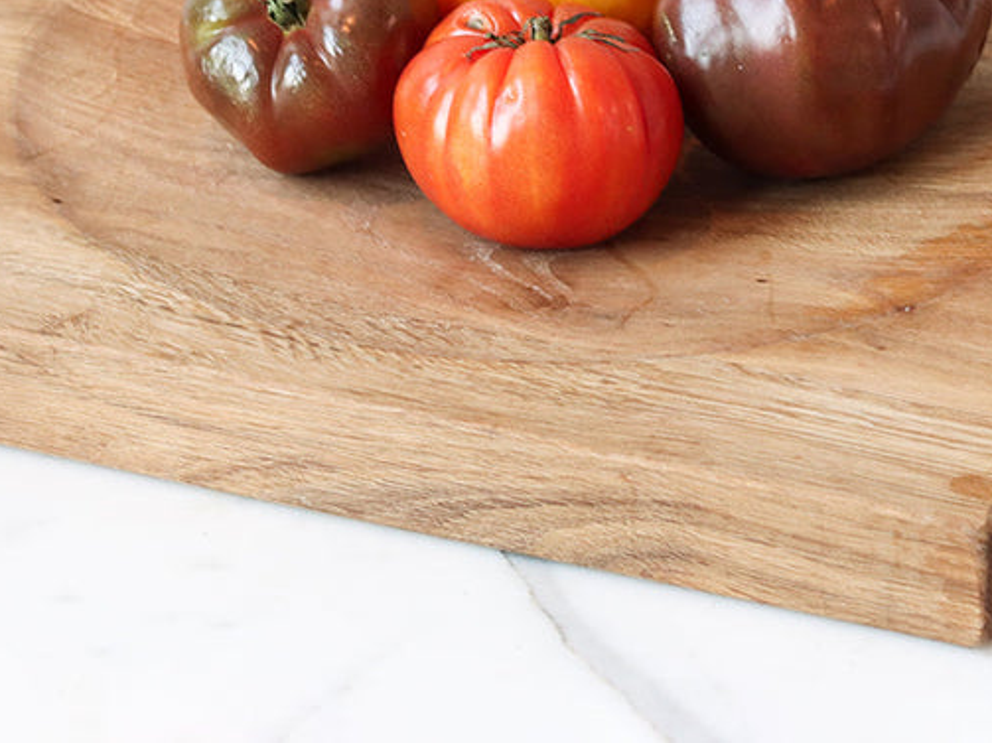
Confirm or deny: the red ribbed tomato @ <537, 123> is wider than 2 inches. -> yes
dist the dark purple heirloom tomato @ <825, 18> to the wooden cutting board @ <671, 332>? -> 3.4 inches
